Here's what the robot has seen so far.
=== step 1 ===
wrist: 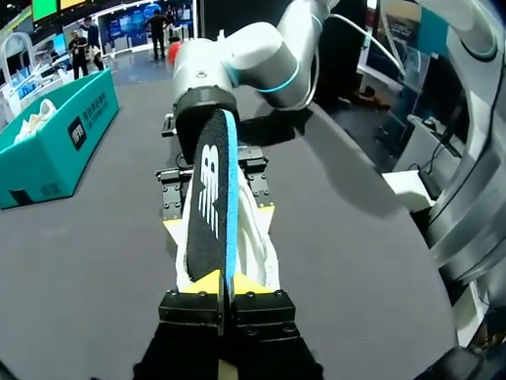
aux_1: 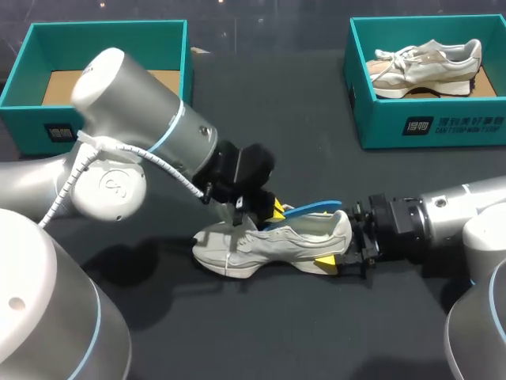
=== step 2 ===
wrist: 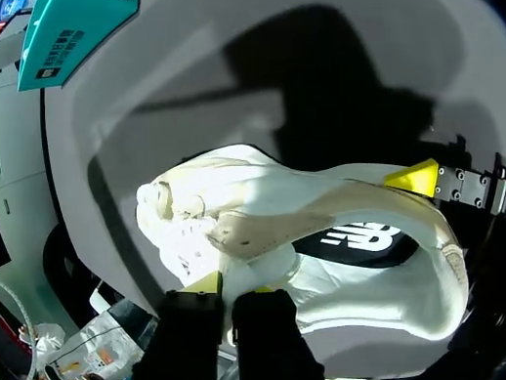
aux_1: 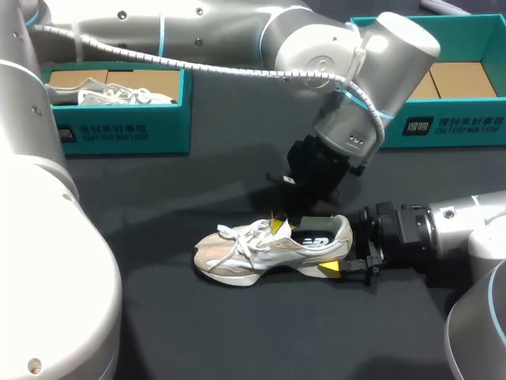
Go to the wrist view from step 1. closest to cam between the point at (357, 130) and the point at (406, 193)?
the point at (406, 193)

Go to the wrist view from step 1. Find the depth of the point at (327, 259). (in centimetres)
24.6 centimeters

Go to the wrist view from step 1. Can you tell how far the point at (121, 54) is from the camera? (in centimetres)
435.5 centimeters

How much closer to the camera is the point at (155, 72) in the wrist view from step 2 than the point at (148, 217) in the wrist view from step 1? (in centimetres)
6.5 centimeters

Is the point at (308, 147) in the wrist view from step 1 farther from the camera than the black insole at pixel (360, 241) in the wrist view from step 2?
yep

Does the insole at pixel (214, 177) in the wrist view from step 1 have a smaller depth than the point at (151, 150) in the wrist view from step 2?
yep

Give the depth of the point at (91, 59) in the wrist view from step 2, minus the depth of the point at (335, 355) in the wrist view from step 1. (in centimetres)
8.2 centimeters

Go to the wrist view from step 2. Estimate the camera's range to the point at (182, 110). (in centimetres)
20.2 centimeters

